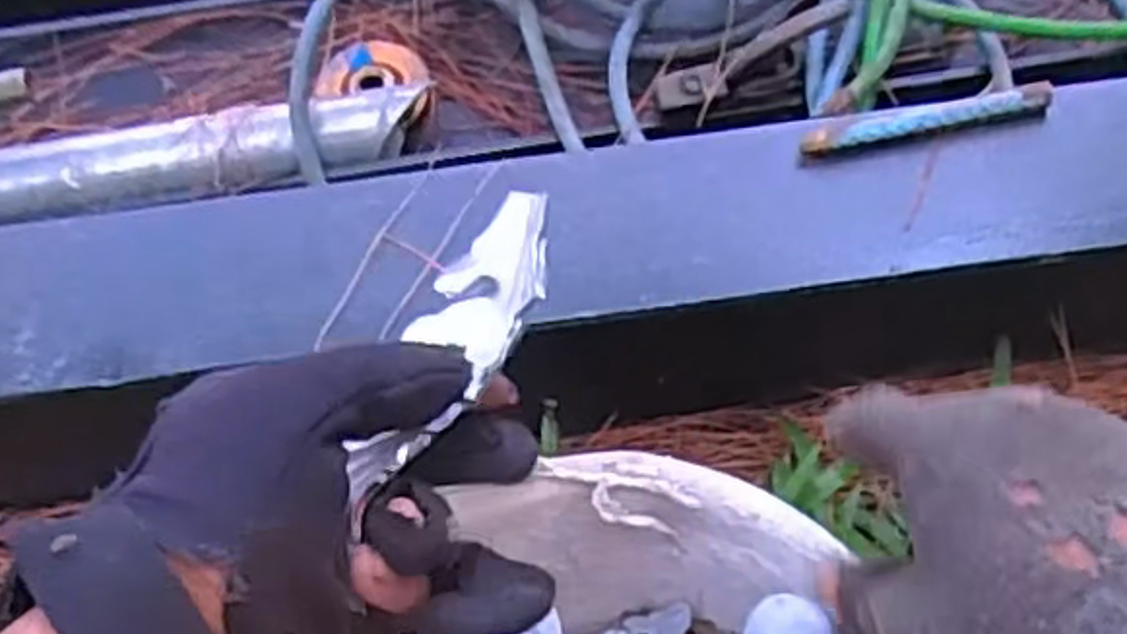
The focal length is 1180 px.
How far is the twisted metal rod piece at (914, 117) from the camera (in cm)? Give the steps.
Edge pixels: (800, 143), (1054, 95)
Physical size ≈ 12.7 cm
Apparent size = √((1054 - 800)² + (143 - 95)²) = 258 px
Distance from the camera = focal length × physical size / apparent size = 1180 × 12.7 / 258 = 58.1 cm
